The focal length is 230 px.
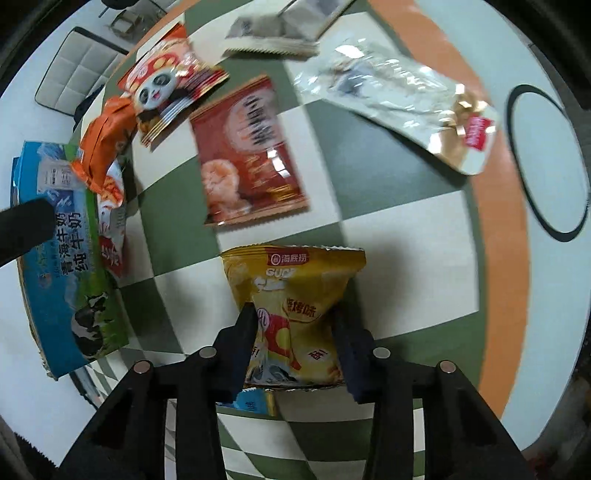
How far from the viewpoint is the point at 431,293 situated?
11.7 cm

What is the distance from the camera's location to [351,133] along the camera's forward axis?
11.6 cm

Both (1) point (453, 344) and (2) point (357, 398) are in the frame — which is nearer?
(2) point (357, 398)

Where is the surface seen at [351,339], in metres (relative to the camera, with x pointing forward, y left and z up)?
(0.083, -0.023, -0.035)

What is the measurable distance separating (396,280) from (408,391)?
0.254ft

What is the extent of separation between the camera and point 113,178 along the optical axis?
0.150 metres

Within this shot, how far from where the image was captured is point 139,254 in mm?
177

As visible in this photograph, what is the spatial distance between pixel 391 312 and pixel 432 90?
0.141m

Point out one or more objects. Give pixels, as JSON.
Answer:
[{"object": "crinkled yellow foil chip bag", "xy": [291, 291]}]

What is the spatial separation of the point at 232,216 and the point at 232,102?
8.3 centimetres

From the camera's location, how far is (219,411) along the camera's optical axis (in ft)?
0.591

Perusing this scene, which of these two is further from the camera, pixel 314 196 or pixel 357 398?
pixel 314 196

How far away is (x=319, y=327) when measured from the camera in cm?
10.9

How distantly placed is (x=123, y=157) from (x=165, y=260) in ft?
0.396

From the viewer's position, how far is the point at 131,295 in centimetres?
19.0

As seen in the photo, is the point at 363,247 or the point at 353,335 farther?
the point at 363,247

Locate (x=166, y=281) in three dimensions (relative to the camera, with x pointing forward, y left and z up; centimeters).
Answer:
(17.0, 10.8, -2.6)

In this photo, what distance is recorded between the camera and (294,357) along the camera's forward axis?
0.110 meters
